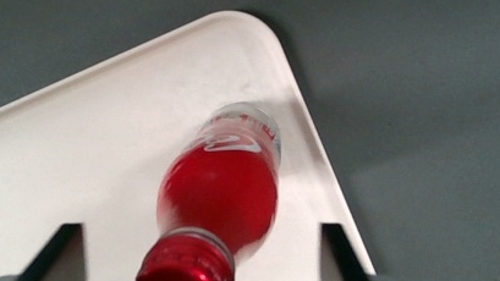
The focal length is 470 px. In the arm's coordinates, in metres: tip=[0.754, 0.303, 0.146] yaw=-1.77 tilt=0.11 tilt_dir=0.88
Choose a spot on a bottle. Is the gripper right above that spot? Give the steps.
Bottle: pixel (216, 192)
Spot straight below the gripper: (196, 239)
Gap right in the image ≈ 0.004 m
Gap up in the image ≈ 0.008 m
Image right, in the arm's axes = (cos(yaw), sin(yaw)) = (cos(-1.77), sin(-1.77)) = (-0.198, -0.980)
Image up, in the arm's axes = (-sin(yaw), cos(yaw)) = (0.980, -0.198)
Move = gap right × image right + gap up × image up = 0.004 × (-0.198, -0.980) + 0.008 × (0.980, -0.198) = (0.007, -0.006) m
New position = tip + move = (0.754, 0.303) + (0.007, -0.006) = (0.761, 0.297) m
Distance to move = √(0.007² + (-0.006)²) = 0.009 m
Lined up (within 0.02 m)? 0.009 < 0.02, so yes
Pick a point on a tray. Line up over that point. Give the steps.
Tray: pixel (14, 175)
Spot straight below the gripper: (196, 239)
Gap right in the image ≈ -0.150 m
Gap up in the image ≈ -0.023 m, ignoring height (the point only appears above the landing spot because of the viewpoint)
Image right, in the arm's axes = (cos(yaw), sin(yaw)) = (cos(-1.77), sin(-1.77)) = (-0.198, -0.980)
Image up, in the arm's axes = (-sin(yaw), cos(yaw)) = (0.980, -0.198)
Move = gap right × image right + gap up × image up = -0.150 × (-0.198, -0.980) + (-0.023) × (0.980, -0.198) = (0.007, 0.152) m
New position = tip + move = (0.754, 0.303) + (0.007, 0.152) = (0.761, 0.455) m
Distance to move = √(0.007² + 0.152²) = 0.152 m
Lined up before the move (within 0.02 m)? 0.152 ≥ 0.02, so no
